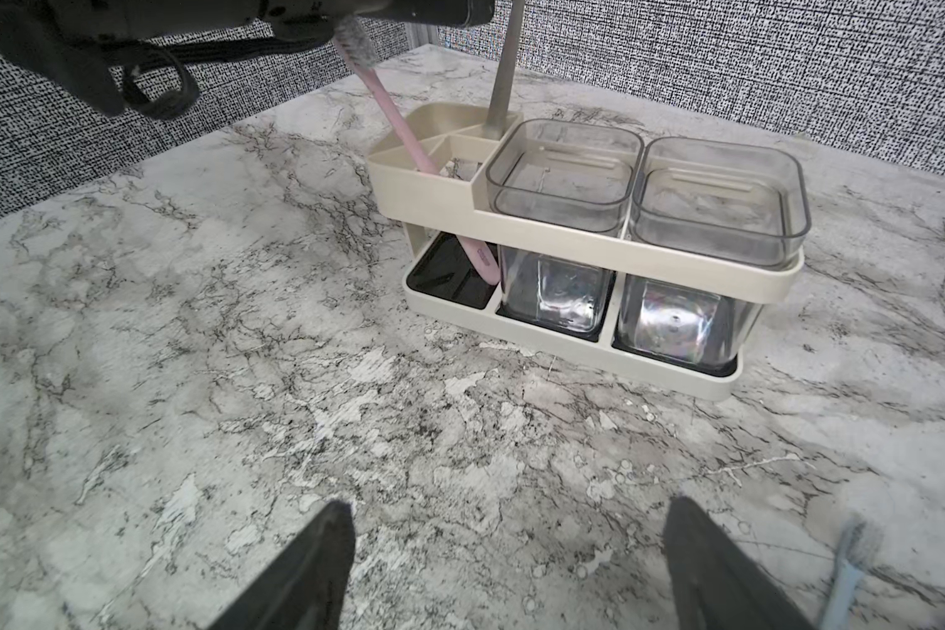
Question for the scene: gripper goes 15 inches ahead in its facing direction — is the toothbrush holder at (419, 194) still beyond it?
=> No.
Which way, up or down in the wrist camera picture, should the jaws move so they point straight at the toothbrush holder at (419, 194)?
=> Head up to aim at the toothbrush holder at (419, 194).
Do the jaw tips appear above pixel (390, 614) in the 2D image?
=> Yes.
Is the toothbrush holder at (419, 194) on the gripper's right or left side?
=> Left, judging by the image.
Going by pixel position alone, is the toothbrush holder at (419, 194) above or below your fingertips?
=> In the photo, the toothbrush holder at (419, 194) is above the fingertips.
